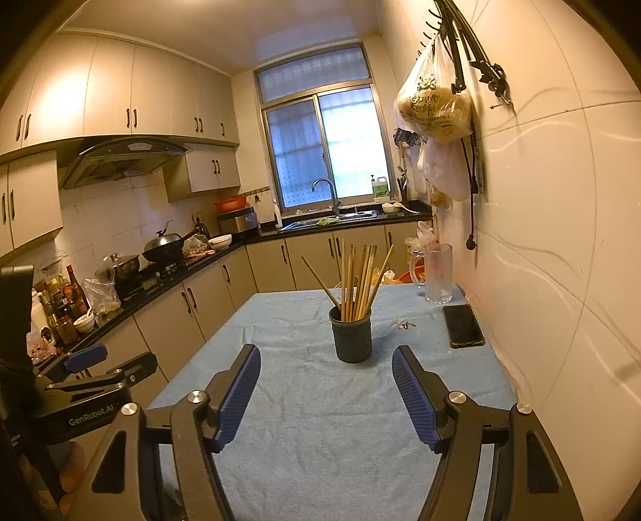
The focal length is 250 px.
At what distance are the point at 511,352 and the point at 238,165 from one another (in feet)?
8.392

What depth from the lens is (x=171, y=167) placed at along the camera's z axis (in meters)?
1.536

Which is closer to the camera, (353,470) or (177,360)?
(353,470)

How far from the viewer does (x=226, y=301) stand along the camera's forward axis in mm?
1615

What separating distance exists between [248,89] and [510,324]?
2.782 metres

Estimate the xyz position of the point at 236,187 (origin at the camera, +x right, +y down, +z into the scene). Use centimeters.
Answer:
(-87.7, -96.1, 223.5)

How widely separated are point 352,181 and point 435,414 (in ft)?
7.635

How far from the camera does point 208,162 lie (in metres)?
1.757

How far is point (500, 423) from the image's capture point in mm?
66

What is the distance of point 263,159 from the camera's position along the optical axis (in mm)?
2124

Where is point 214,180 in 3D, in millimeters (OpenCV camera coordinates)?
(-950, -887, 1852)

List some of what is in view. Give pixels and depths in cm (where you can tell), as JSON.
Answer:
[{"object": "chopsticks", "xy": [355, 281], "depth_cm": 51.4}, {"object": "glass mug", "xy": [436, 274]}, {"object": "phone", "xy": [463, 326], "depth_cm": 48.8}, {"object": "dark holder", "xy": [351, 334], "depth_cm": 44.5}]

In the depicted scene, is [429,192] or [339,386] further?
[429,192]

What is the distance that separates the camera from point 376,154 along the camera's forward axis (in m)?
2.013

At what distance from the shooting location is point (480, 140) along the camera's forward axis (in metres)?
0.518

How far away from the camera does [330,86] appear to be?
5.872ft

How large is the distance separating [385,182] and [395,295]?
1634 millimetres

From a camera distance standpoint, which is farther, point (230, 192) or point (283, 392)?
point (230, 192)
